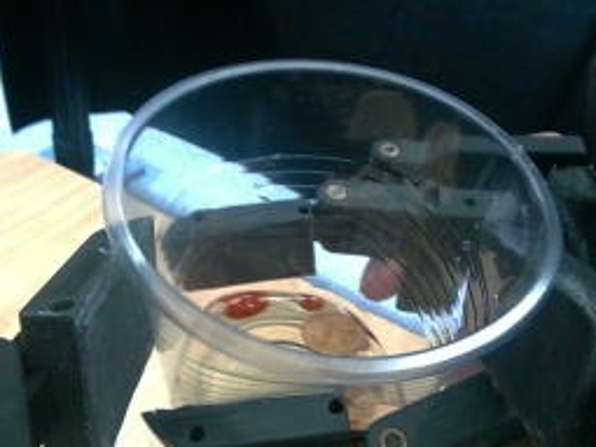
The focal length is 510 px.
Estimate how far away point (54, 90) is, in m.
1.394
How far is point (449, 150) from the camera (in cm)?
10.9
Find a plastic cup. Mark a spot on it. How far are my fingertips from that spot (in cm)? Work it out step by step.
Where the fingertips would meet: pixel (309, 273), depth ≈ 11.4 cm
Plastic cup: pixel (347, 204), depth ≈ 12.1 cm
Forward = object depth − fingertip depth = 12.1 − 11.4 = 0.7 cm
Right of the fingertips ≈ 0.9 cm
Down from the fingertips ≈ -1.6 cm
Distance = √(forward² + right² + down²) = √(0.7² + 0.9² + (-1.6)²) = 2.0 cm
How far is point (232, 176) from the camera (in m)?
0.123
